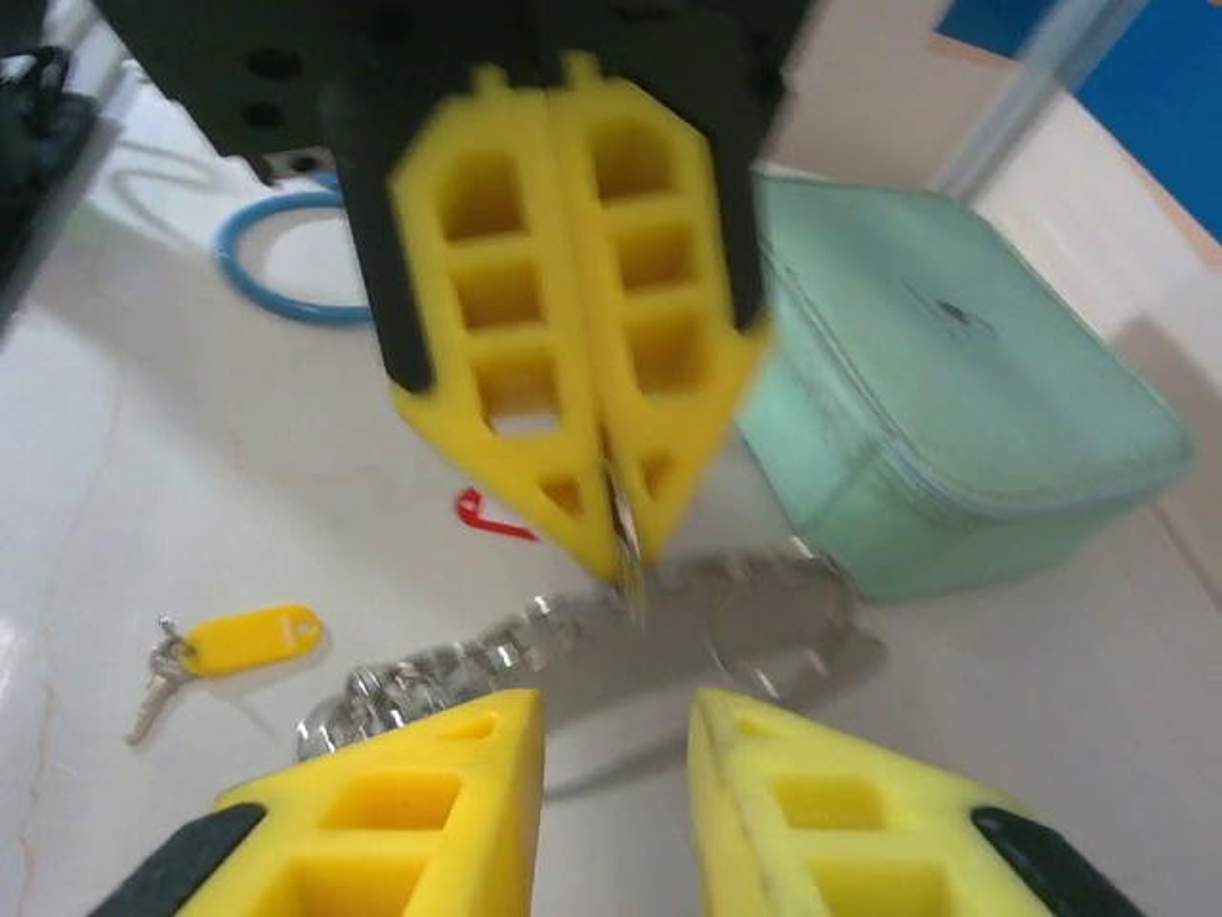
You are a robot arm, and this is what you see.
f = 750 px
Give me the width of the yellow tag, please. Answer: approx. 21 mm
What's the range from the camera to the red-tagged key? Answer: approx. 352 mm
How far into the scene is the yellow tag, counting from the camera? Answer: approx. 278 mm
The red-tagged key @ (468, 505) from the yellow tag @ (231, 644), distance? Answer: approx. 116 mm
